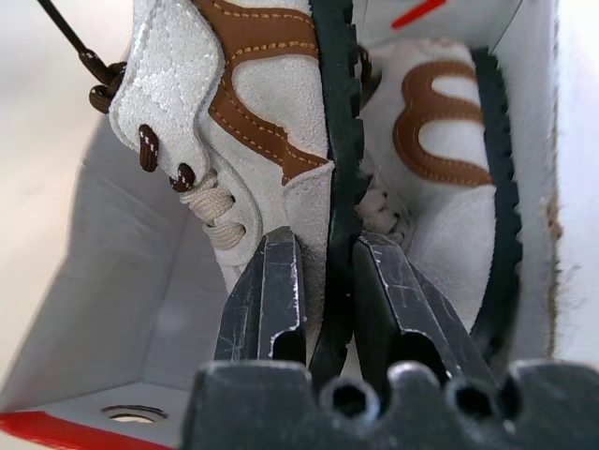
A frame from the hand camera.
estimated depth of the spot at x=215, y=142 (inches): 4.0
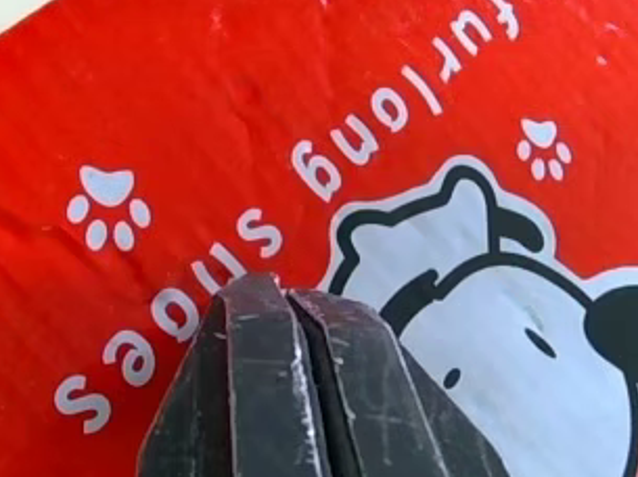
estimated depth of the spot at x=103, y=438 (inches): 4.0
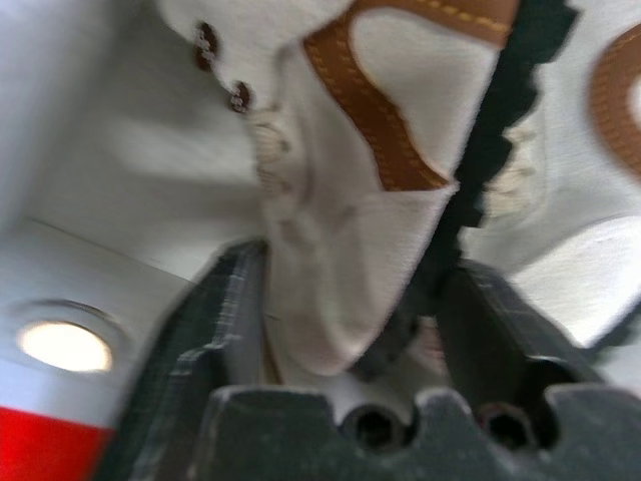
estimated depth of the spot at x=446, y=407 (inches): 2.4
